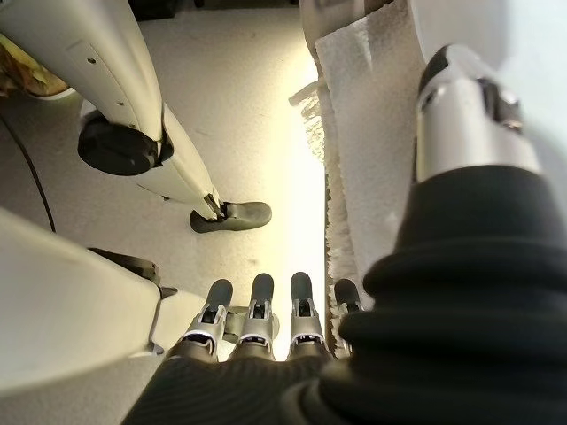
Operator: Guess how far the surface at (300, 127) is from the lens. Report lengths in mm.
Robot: 678 mm
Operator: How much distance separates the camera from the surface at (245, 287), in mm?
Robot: 528 mm
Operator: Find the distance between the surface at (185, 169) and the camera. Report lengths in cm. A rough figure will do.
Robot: 40 cm
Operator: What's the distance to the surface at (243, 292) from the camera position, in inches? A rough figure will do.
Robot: 21 in
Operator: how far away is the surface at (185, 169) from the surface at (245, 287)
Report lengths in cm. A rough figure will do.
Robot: 25 cm
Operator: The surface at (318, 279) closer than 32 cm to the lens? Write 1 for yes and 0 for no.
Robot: 0
